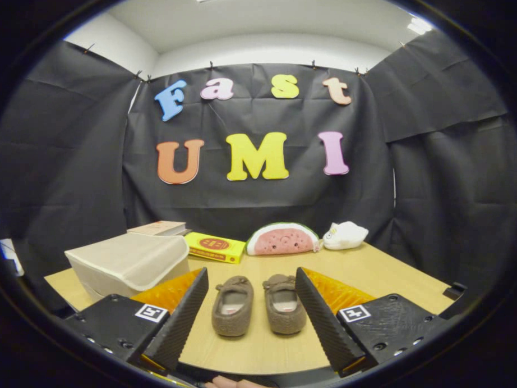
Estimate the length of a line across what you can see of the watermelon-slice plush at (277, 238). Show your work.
Actual span ≈ 29.0 cm
Opposite edges: (248, 240), (318, 237)
Apparent span = √((318 - 248)² + (240 - 237)²) = 70 px
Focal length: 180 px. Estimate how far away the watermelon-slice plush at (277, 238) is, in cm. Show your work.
Distance = focal length · actual span / apparent span = 180 · 29.0 / 70 = 74.6 cm
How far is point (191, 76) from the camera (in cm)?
115.9
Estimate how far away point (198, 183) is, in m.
1.058
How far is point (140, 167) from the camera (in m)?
1.049
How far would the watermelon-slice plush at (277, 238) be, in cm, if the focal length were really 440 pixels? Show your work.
Distance = focal length · actual span / apparent span = 440 · 29.0 / 70 = 182.3 cm
